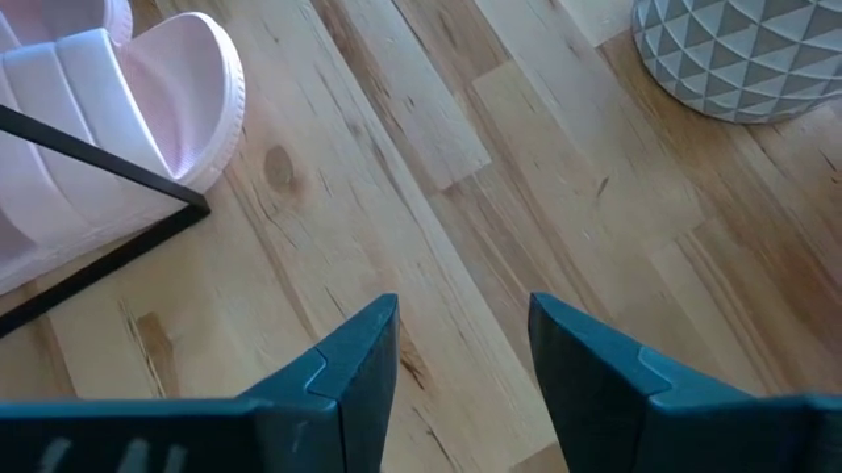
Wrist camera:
L/R offset from the jaws to the pink slide at (182, 107): 14.5 cm left
remaining gripper advance to the pink slide at (182, 107): 14.4 cm
